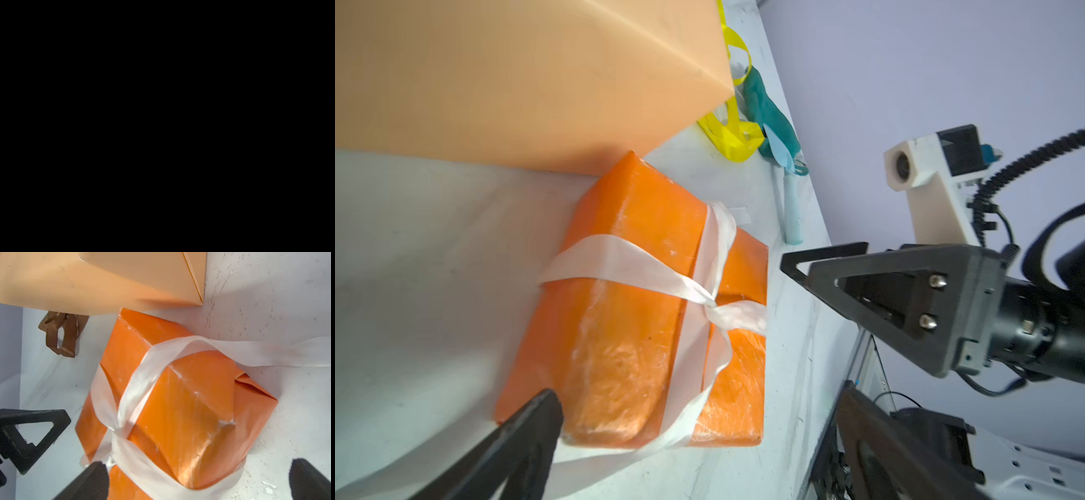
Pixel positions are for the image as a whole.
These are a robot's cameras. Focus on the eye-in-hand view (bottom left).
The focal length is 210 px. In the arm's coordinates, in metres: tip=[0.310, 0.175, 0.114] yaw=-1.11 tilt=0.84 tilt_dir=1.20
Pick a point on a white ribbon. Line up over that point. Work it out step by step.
White ribbon: pixel (125, 444)
Spot straight below the gripper: (235, 450)
Offset right in the picture ≈ -0.069 m
Offset up in the picture ≈ -0.002 m
Picture right, in the arm's axes = (cos(yaw), sin(yaw)) = (cos(-1.11), sin(-1.11)) = (0.445, -0.896)
Picture up, in the arm's axes = (-sin(yaw), cos(yaw)) = (0.896, 0.445)
Move = offset right × picture right + offset up × picture up = -0.069 × (0.445, -0.896) + (-0.002) × (0.896, 0.445) = (-0.032, 0.061) m
New position = tip + move = (0.310, 0.175) + (-0.032, 0.061) = (0.278, 0.236) m
Length of the move = √((-0.032)² + 0.061²) = 0.069 m
Lined up to begin with (within 0.02 m)? 0.069 ≥ 0.02, so no
